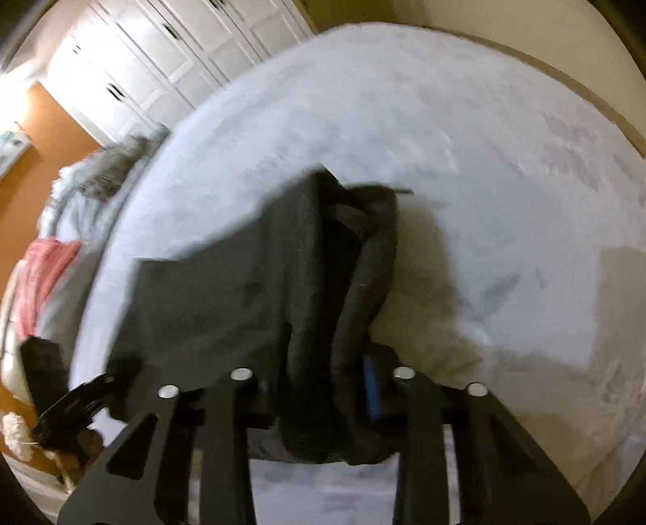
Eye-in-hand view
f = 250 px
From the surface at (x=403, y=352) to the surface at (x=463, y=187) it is 13 centimeters.
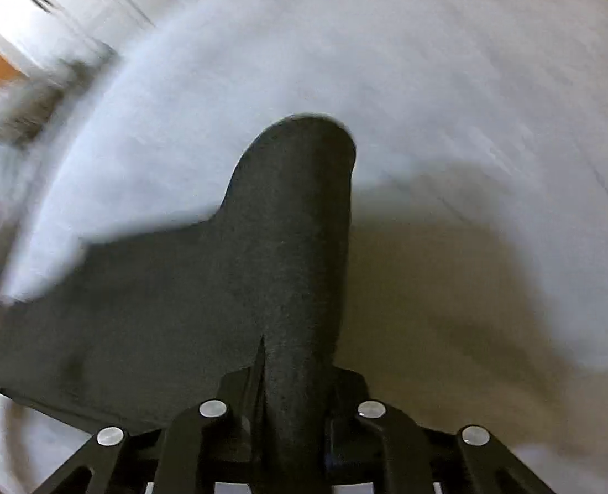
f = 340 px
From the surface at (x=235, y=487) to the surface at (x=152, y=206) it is 30 centimeters.
